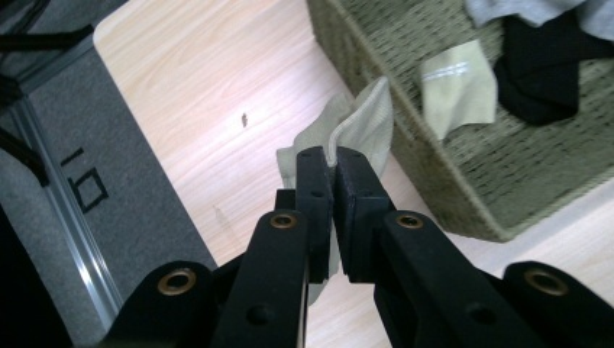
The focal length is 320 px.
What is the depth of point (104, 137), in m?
1.09
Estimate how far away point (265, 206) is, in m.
0.34
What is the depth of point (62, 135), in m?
1.12
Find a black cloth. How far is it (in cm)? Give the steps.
Position in the image: (545, 50)
Edge pixels: (504, 38), (578, 86)
Size in the image = √((578 - 504)² + (86 - 38)²) = 88 px
True size ≈ 8.2 cm
Distance from the camera = focal length × true size / size in the image = 320 × 8.2 / 88 = 29.8 cm
